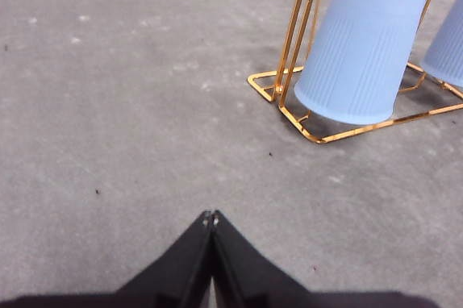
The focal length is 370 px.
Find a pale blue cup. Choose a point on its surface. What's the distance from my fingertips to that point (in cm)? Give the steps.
Where the fingertips would meet: pixel (210, 222), depth ~ 13.3 cm
Pale blue cup: pixel (348, 83), depth ~ 27.4 cm
Forward = object depth - fingertip depth = 27.4 - 13.3 = 14.1 cm
Right of the fingertips ~ 10.3 cm
Down from the fingertips ~ -7.6 cm
Distance = sqrt(forward**2 + right**2 + down**2) = sqrt(14.1**2 + 10.3**2 + (-7.6)**2) = 19.0 cm
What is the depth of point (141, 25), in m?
0.492
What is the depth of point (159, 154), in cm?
30.2
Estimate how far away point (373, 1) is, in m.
0.242
